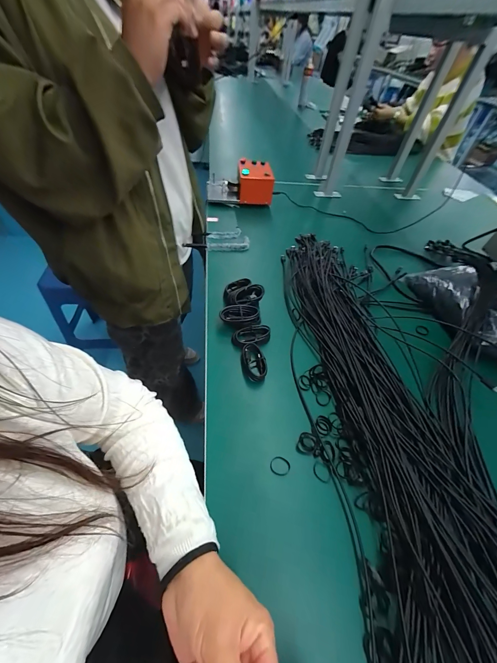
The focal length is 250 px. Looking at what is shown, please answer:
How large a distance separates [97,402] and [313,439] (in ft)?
0.976

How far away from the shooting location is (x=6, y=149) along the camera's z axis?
0.349m

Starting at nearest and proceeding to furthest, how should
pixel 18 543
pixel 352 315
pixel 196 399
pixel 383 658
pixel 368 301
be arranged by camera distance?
pixel 18 543, pixel 383 658, pixel 352 315, pixel 368 301, pixel 196 399

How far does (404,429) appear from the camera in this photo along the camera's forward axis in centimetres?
38.3

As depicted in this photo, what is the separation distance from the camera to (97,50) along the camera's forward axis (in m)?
0.332

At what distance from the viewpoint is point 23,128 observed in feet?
1.138

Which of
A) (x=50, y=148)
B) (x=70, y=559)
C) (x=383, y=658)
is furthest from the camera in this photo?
(x=50, y=148)

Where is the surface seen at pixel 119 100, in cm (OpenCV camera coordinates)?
(-16.5, -29.0, 34.6)

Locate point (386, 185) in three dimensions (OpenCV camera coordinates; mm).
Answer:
(561, -582, 1087)

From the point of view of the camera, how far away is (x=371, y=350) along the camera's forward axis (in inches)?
18.91

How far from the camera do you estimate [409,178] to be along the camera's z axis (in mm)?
1089

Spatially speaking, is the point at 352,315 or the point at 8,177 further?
the point at 352,315

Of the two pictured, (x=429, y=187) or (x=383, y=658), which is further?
(x=429, y=187)

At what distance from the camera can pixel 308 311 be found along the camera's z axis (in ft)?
1.772

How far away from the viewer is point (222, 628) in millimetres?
162

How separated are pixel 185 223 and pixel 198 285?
520mm

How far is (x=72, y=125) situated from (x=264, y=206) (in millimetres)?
592

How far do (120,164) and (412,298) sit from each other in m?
0.642

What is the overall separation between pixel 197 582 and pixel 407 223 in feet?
3.107

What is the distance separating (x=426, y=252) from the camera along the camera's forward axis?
0.773 metres

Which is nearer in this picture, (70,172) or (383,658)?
(383,658)

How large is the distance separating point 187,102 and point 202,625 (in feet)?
2.558

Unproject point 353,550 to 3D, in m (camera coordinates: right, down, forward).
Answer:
(0.132, 0.276, 0.294)
